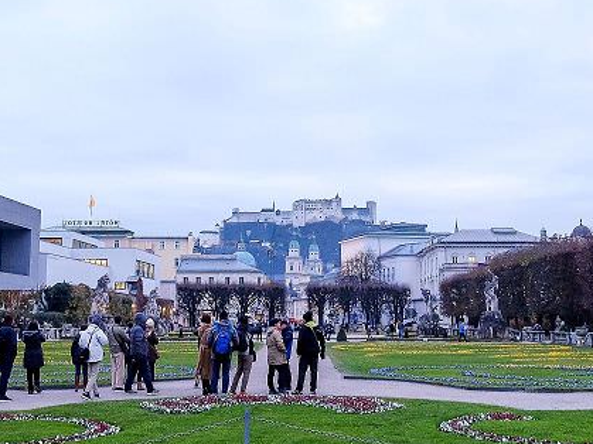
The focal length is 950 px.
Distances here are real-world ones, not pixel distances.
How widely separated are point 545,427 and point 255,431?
5116 mm

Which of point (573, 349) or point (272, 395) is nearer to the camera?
point (272, 395)

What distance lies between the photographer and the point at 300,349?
2337cm

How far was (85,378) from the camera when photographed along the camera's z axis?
25.3 metres

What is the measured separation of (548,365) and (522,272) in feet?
140

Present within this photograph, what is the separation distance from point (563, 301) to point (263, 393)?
166ft

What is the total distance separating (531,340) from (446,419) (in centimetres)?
5735

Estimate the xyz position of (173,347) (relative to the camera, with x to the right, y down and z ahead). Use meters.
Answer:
(-6.98, 7.03, 54.85)

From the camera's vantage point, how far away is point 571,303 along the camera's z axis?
69.5m

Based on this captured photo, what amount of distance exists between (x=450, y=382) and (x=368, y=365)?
9974 mm

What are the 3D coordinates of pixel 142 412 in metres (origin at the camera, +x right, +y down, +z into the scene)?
(-3.12, 3.82, 19.70)

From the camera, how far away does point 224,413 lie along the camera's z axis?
19050 mm

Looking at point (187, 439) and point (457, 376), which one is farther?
point (457, 376)

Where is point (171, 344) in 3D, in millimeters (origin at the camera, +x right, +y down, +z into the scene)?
(-7690, 7487, 59755)

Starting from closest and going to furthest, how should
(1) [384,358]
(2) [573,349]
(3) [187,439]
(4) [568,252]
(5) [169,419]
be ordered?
(3) [187,439]
(5) [169,419]
(1) [384,358]
(2) [573,349]
(4) [568,252]

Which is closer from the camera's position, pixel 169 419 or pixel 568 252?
pixel 169 419

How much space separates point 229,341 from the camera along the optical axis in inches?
927

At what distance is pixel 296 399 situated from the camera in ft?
71.9

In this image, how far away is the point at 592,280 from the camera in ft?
201

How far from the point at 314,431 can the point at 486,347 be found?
148 feet

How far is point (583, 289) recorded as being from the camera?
64071mm

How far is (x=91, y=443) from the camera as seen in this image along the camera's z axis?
1547cm

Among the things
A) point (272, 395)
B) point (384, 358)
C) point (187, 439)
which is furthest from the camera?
point (384, 358)
